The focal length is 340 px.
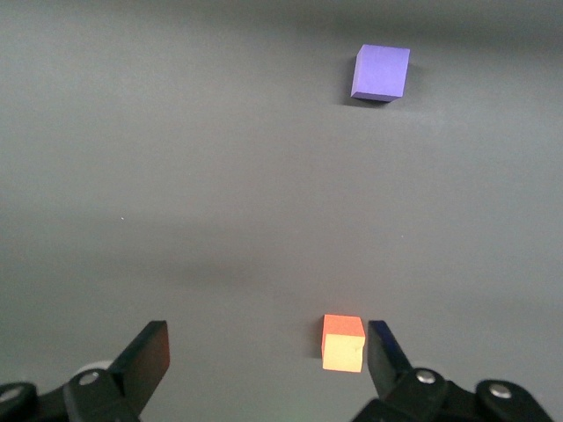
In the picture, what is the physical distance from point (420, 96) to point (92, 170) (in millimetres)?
534

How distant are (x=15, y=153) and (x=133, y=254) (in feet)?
0.843

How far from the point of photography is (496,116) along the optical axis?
0.503 meters

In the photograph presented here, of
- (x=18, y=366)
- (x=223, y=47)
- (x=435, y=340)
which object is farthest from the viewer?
(x=18, y=366)

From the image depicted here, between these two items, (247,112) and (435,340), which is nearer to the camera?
(247,112)

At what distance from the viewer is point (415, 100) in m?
0.506

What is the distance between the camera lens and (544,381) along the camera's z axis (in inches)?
22.88

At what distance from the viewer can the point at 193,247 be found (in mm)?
577

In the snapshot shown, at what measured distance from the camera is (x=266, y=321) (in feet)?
1.952

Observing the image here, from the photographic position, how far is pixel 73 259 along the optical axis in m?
0.597

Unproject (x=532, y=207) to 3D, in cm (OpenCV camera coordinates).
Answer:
(38.8, -0.7, 52.5)

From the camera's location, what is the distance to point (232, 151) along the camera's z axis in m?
0.540

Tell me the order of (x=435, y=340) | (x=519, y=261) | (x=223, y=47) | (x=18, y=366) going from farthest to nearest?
(x=18, y=366) > (x=435, y=340) > (x=519, y=261) > (x=223, y=47)

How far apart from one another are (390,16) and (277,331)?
530 millimetres

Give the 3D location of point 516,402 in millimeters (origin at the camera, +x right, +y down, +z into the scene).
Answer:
(63, 51, 91)

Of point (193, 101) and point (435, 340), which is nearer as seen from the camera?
point (193, 101)

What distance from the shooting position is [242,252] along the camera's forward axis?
57.3 centimetres

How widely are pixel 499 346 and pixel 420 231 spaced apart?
0.819 ft

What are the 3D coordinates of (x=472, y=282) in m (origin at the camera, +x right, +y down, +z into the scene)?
(0.311, 0.116, 0.556)

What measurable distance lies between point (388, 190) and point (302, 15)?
0.291 meters

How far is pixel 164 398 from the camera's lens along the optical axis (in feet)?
2.109

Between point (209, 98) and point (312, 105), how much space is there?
0.160m

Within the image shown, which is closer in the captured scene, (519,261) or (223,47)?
(223,47)
